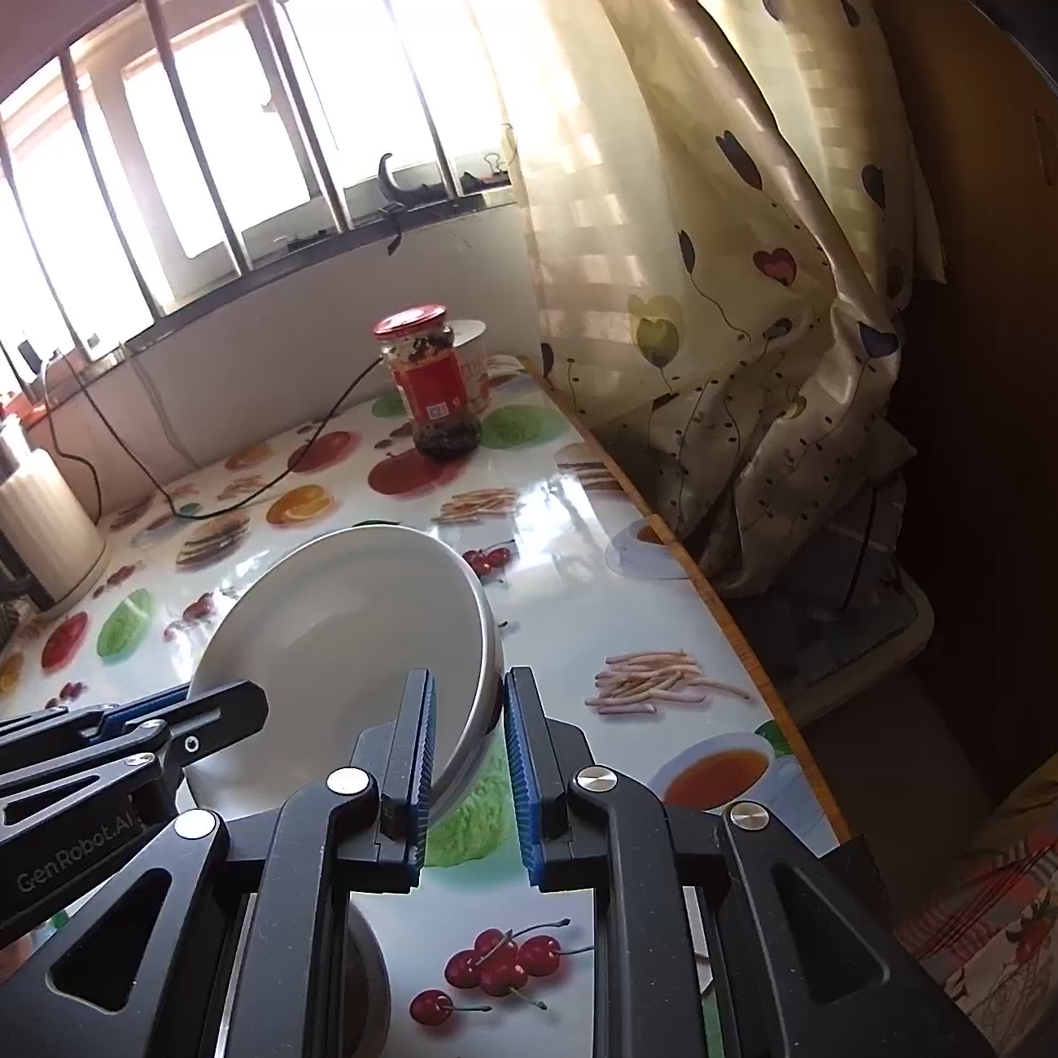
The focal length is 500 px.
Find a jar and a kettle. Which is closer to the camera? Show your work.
Jar: pixel (415, 339), depth: about 38.6 cm
Kettle: pixel (36, 545), depth: about 42.9 cm
Comparison: 38.6 < 42.9
Answer: jar
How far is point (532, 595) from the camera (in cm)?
30.4
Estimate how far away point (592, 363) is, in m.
0.503
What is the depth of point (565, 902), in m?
0.169
